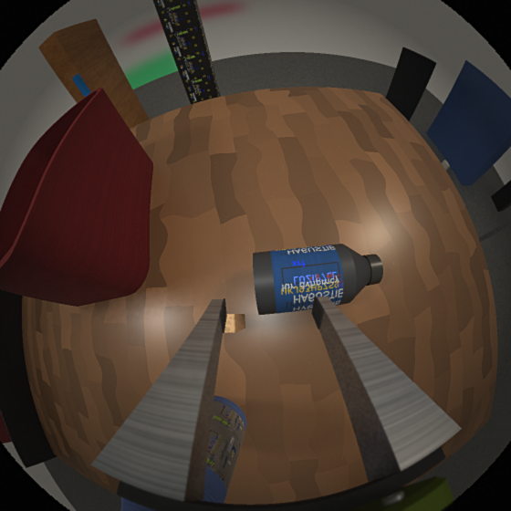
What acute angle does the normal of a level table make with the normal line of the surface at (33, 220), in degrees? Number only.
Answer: 89
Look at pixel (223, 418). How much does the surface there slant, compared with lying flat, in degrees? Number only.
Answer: 90
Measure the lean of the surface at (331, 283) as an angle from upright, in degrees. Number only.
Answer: 68
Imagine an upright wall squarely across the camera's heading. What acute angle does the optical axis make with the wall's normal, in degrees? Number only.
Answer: 72
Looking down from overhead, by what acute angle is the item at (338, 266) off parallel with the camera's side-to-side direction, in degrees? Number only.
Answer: 5
